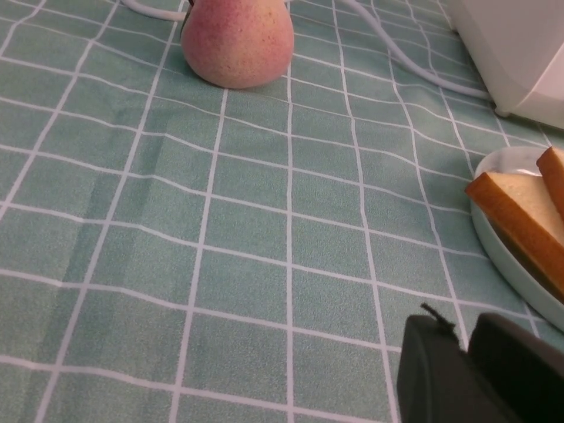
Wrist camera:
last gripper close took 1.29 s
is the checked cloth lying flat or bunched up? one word flat
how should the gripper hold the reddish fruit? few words gently, to avoid bruising it
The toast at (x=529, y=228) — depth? 30.1 centimeters
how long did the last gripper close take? 1.29 s
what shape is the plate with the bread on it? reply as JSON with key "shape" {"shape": "round"}
